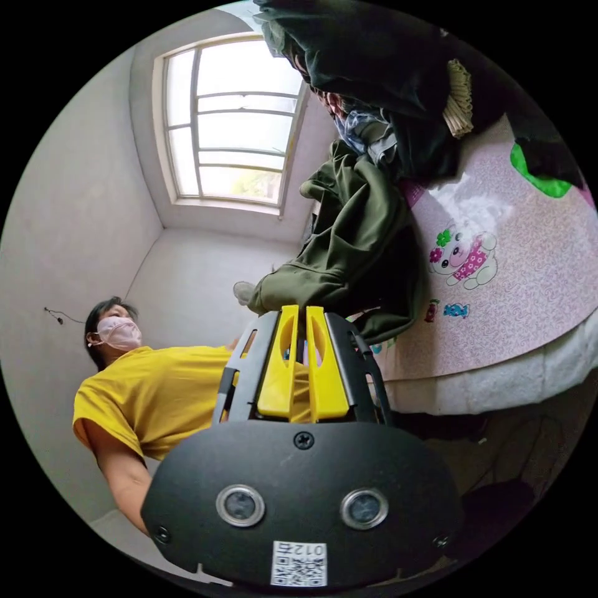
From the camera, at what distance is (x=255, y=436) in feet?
0.143

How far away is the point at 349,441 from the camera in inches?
1.67

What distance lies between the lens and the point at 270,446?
4.1cm

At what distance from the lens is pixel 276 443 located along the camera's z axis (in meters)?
0.042

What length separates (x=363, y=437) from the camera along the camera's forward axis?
43mm

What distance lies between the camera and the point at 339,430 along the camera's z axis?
0.150 feet

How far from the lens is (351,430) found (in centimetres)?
4.6

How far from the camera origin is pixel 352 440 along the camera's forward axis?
43mm

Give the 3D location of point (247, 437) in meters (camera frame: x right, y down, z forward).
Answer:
(-0.016, 0.041, 0.043)

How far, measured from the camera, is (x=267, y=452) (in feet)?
0.130
